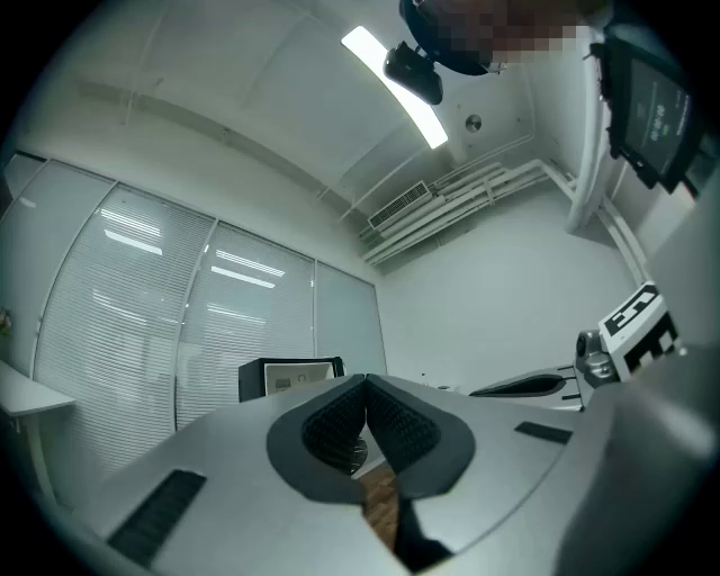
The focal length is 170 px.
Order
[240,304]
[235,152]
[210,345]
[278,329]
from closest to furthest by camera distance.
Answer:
[210,345]
[240,304]
[278,329]
[235,152]

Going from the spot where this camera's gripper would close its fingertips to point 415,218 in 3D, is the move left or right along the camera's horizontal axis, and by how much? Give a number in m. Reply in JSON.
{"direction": "right", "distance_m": 0.696}

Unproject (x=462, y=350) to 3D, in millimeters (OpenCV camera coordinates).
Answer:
(1192, 736, 1778)

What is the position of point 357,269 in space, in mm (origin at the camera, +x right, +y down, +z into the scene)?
(-74, -278, 2454)

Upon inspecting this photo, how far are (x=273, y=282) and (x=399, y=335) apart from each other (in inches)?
72.01

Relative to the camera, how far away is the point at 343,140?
1566mm

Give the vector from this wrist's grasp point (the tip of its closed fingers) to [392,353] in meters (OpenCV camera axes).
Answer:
(0.400, 0.846, 2.116)

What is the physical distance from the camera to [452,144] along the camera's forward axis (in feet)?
4.81

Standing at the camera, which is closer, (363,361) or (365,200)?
(363,361)

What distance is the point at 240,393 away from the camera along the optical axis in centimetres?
67.3

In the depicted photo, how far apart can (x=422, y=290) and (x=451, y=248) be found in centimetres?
74.1

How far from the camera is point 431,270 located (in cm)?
234.3

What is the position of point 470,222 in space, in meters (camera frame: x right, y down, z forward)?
(1.529, -0.937, 2.069)

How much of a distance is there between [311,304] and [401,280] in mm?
1547

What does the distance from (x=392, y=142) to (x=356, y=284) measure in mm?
1889

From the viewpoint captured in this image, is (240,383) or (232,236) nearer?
(240,383)

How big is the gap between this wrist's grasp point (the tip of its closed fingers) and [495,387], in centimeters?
14.4

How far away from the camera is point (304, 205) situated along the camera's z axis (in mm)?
2102

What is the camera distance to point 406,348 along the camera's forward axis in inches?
89.57

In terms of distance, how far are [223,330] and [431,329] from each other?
221.9cm

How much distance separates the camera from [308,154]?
5.434 feet

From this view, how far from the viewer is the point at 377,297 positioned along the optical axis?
2.58 metres

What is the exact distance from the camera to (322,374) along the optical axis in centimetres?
88.2

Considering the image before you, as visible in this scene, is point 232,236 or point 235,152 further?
point 235,152

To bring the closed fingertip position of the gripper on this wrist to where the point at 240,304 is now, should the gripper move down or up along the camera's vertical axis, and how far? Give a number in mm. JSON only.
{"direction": "down", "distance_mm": 69}

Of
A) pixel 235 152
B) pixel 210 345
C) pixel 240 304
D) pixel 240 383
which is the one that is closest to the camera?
pixel 240 383

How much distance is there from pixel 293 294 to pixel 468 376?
2117mm
